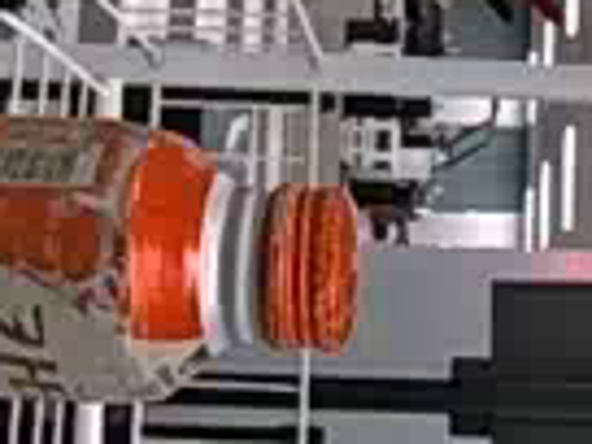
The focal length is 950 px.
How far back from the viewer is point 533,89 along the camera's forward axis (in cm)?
44.0

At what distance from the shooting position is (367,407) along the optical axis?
4.281 ft

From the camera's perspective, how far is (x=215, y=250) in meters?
0.204

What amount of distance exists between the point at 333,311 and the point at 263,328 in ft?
0.052

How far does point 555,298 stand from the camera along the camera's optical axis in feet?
4.593

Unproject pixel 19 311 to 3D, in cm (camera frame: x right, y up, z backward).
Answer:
(-5.5, -1.8, -19.9)

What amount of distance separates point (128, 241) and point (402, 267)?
1931mm

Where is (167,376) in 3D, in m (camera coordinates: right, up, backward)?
(-0.027, -0.034, -0.212)

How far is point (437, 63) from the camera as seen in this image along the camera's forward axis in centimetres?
43.8

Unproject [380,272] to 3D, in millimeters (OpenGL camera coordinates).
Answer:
(197, -113, -2114)

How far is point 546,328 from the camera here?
1.390 meters

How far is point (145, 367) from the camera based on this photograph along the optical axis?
206 millimetres

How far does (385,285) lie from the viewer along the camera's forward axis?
6.917ft

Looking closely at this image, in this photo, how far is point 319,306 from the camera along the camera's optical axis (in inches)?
8.11
